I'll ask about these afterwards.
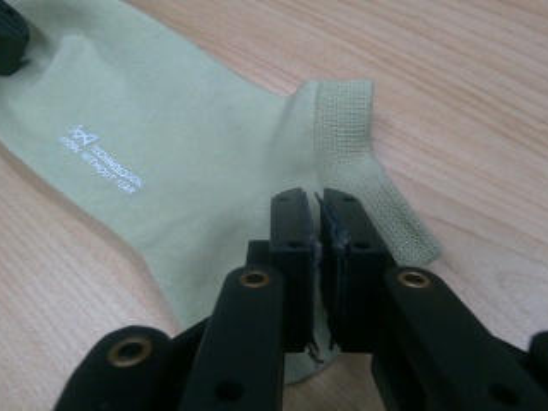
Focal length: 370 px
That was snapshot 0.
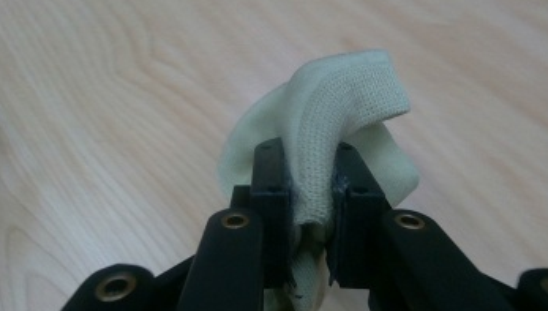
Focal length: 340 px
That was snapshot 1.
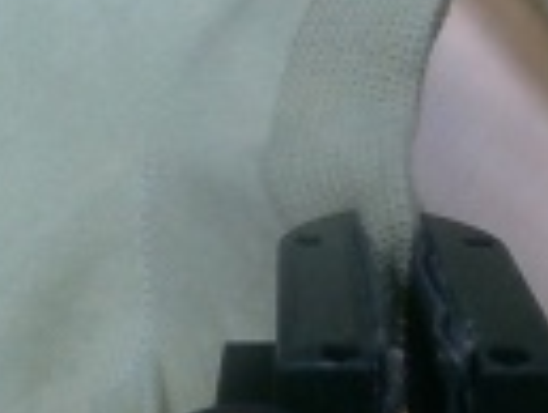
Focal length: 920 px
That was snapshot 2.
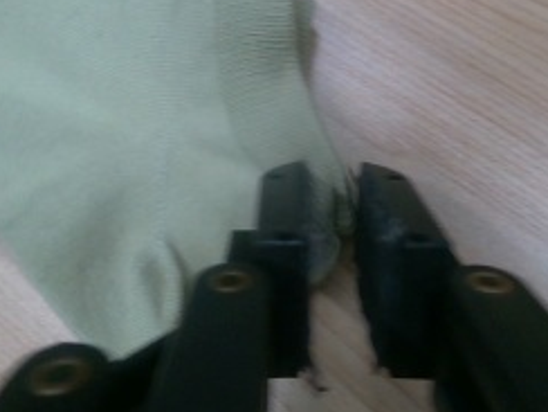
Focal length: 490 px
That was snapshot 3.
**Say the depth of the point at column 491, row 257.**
0.114 meters.

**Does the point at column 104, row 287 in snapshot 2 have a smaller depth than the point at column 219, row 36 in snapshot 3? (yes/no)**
No.

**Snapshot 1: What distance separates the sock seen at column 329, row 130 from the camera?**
0.094 meters.

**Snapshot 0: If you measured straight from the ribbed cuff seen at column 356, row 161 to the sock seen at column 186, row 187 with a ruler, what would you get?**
0.050 meters.

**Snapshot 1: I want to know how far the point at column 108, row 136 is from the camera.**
0.198 meters.

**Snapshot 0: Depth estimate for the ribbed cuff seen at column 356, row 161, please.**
0.104 meters.

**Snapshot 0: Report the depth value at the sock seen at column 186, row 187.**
0.108 meters.

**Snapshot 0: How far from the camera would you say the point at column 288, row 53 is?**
0.155 meters.

